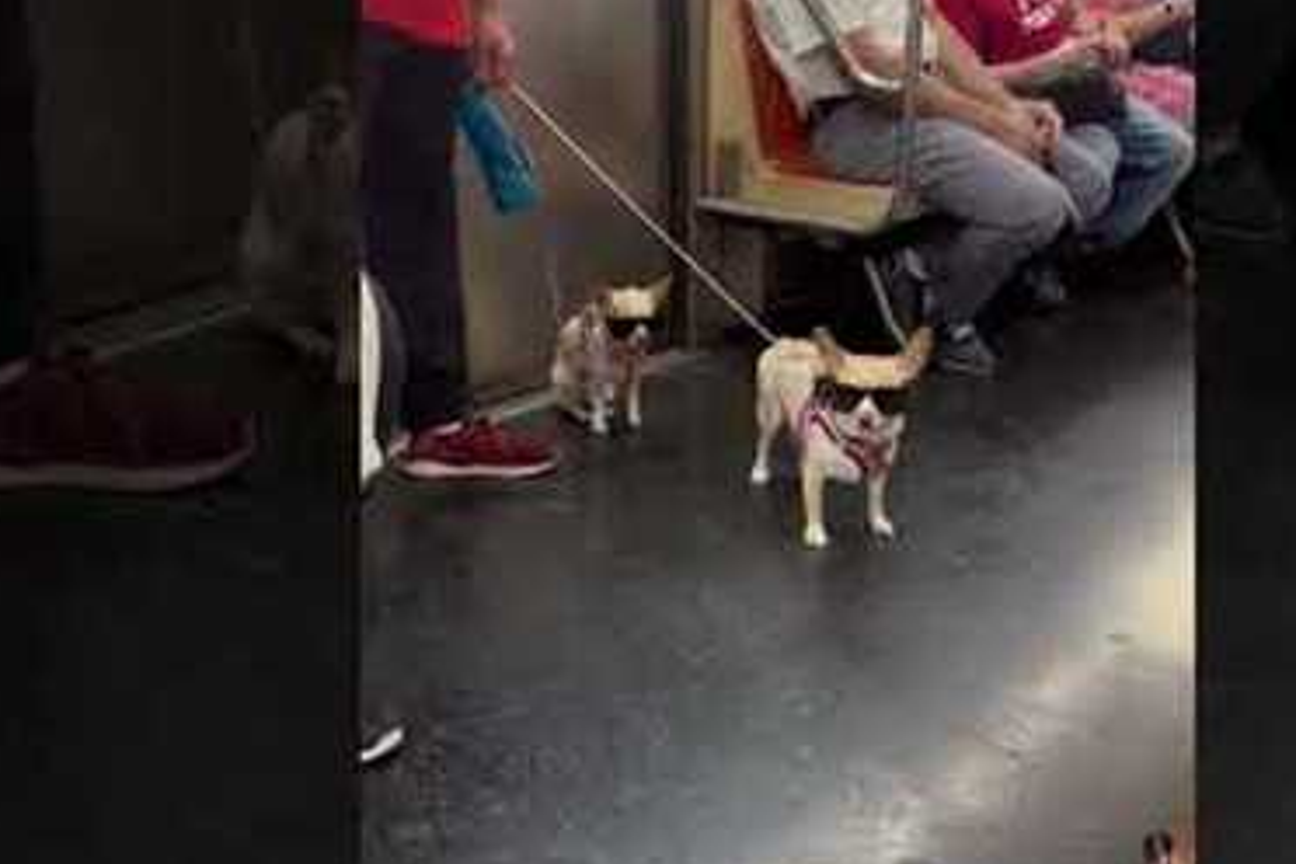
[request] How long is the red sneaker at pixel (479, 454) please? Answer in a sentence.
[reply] I'd say 0.9 feet.
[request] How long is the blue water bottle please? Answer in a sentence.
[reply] I'd say 0.8 feet.
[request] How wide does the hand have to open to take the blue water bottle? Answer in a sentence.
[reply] I'd estimate 0.3 feet.
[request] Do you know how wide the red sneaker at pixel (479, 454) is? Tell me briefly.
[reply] Something like 0.3 feet.
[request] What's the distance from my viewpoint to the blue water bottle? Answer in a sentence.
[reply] The depth is 15.0 feet.
